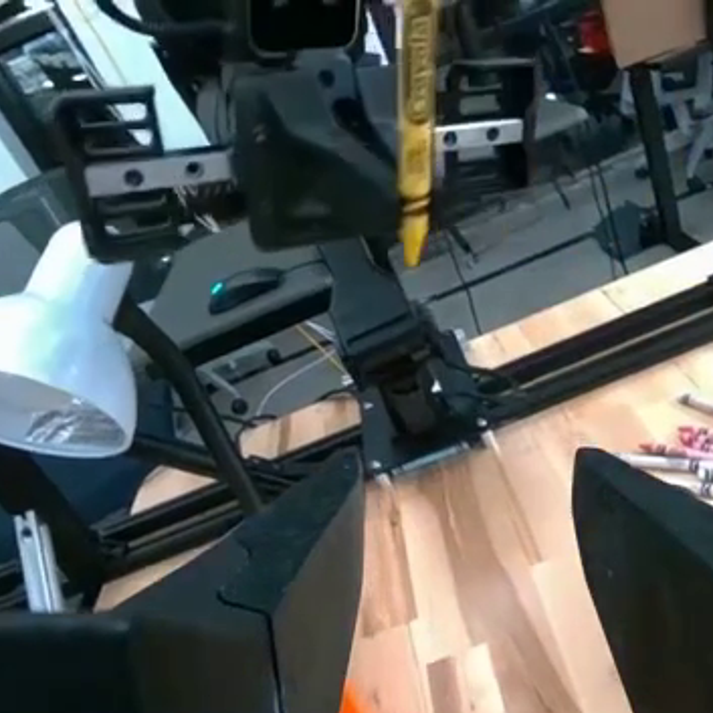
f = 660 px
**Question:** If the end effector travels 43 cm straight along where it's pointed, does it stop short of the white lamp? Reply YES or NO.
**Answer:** NO.

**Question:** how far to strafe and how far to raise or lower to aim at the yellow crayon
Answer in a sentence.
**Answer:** Jog 0.8 cm to the left and 4.5 cm up.

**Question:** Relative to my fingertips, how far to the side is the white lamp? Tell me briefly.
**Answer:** About 22.3 cm to the left.

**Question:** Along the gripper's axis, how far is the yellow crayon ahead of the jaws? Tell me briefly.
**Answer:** 8.6 cm in the pointing direction.

